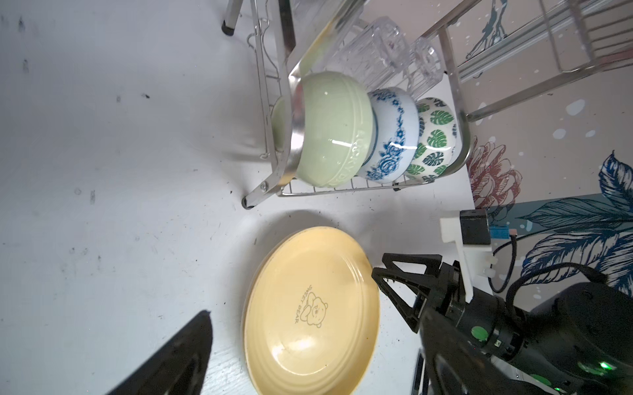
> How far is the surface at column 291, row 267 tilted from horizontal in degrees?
around 14°
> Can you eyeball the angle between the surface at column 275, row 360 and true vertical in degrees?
around 75°
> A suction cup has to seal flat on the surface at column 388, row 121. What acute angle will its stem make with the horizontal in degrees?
around 42°
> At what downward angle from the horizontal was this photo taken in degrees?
around 54°
